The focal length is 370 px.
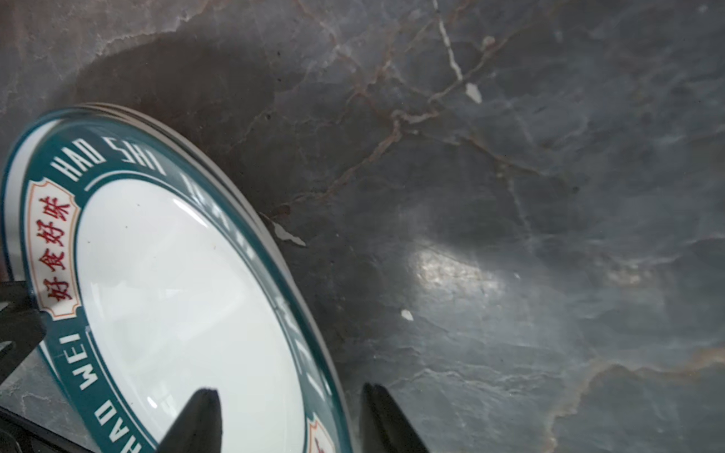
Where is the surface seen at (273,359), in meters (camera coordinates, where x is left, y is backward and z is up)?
(0.039, -0.158, -0.052)

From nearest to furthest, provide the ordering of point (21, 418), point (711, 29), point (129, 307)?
1. point (711, 29)
2. point (129, 307)
3. point (21, 418)

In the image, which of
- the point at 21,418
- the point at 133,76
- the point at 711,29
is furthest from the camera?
the point at 21,418

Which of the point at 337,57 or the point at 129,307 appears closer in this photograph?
the point at 337,57

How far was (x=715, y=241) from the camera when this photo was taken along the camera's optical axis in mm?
115

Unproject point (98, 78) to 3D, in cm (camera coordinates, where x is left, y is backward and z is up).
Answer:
(12.8, -15.6, 6.7)

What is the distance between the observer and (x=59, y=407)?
0.290 meters

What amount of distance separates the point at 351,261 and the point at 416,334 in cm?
3.5

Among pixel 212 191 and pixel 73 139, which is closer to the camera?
pixel 212 191

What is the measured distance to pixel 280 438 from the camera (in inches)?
6.49

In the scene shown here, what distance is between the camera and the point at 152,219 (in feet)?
0.501

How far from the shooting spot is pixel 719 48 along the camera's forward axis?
0.328 feet

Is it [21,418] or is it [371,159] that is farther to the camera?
[21,418]

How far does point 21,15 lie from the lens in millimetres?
157

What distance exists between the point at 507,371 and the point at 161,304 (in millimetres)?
151

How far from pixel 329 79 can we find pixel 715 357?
0.131 metres

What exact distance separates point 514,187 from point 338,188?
0.056m

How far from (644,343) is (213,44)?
0.550 ft

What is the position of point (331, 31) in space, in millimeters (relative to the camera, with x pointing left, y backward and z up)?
(11, -120, 61)

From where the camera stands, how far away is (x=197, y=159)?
4.38 inches

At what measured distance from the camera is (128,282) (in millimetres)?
175

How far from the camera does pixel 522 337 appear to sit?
0.459ft

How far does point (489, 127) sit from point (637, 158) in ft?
0.116
